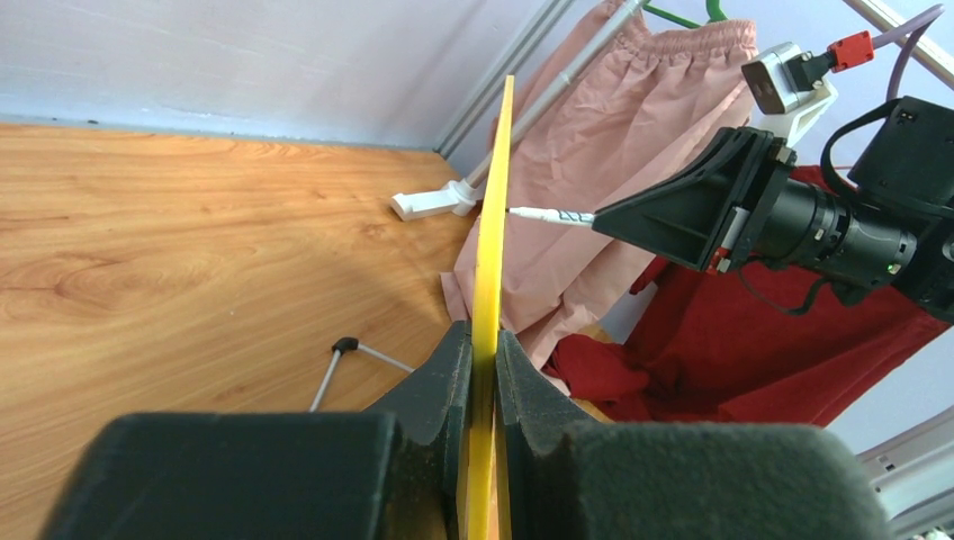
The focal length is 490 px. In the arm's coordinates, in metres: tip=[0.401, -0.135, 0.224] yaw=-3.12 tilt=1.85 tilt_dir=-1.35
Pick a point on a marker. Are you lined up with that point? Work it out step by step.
Marker: pixel (545, 214)
Spot straight below the gripper: below the picture
Error right in the picture ≈ 0.067 m
Error up in the picture ≈ 0.221 m
Picture right, in the arm's axes = (cos(yaw), sin(yaw)) = (cos(-3.12), sin(-3.12)) = (-1.000, -0.022)
Picture up, in the arm's axes = (-sin(yaw), cos(yaw)) = (0.022, -1.000)
Move = error right · picture right + error up · picture up = 0.067 · (-1.000, -0.022) + 0.221 · (0.022, -1.000) = (-0.062, -0.222) m
Goal = tip + move = (0.401, -0.135) + (-0.062, -0.222) = (0.339, -0.357) m
Distance to move = √((-0.062)² + (-0.222)²) = 0.230 m
Lined up (within 0.02 m)? 0.230 ≥ 0.02, so no
